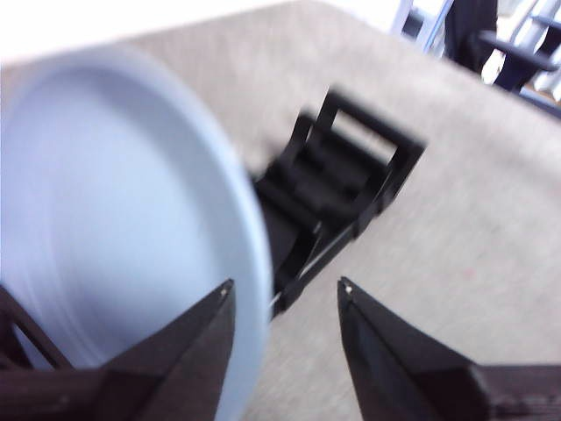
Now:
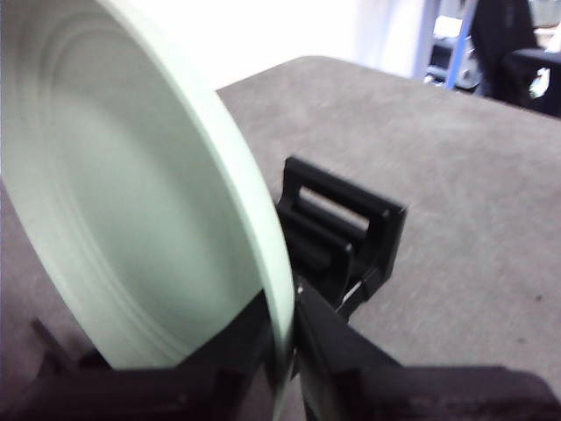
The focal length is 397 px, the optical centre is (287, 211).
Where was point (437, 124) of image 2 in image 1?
[426, 87]
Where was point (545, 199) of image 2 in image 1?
[503, 161]
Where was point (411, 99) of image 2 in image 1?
[404, 60]
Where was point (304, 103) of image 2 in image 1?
[314, 43]
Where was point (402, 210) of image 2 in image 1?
[424, 147]
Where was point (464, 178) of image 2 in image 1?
[446, 135]
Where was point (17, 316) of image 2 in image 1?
hidden
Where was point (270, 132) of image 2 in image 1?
[287, 65]
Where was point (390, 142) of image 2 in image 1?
[389, 95]
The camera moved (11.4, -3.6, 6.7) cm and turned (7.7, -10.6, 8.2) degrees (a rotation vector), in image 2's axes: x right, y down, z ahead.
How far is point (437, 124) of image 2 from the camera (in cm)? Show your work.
Match in image 1: (426, 87)
Lens distortion: small
Corrected for the turn = (426, 87) rotated by (-7.7, 10.6, -8.2) degrees = (491, 111)
Shift in x = 491 - 437 = 54 px
Pixels from centre = 491 - 287 = 204 px
Depth = (focal length * move right - pixels from centre * move ahead) / shift = (397 * 11.4 - 204 * 6.7) / 54 = (4525.8 - 1366.8) / 54 = 3159 / 54 = 58.5 cm
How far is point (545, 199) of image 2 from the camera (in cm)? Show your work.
Match in image 1: (503, 161)
Lens distortion: small
Corrected for the turn = (503, 161) rotated by (-7.7, 10.6, -8.2) degrees = (599, 172)
Shift in x = 599 - 545 = 54 px
Pixels from centre = 599 - 287 = 312 px
Depth = (focal length * move right - pixels from centre * move ahead) / shift = (397 * 11.4 - 312 * 6.7) / 54 = (4525.8 - 2090.4) / 54 = 2435.4 / 54 = 45.1 cm
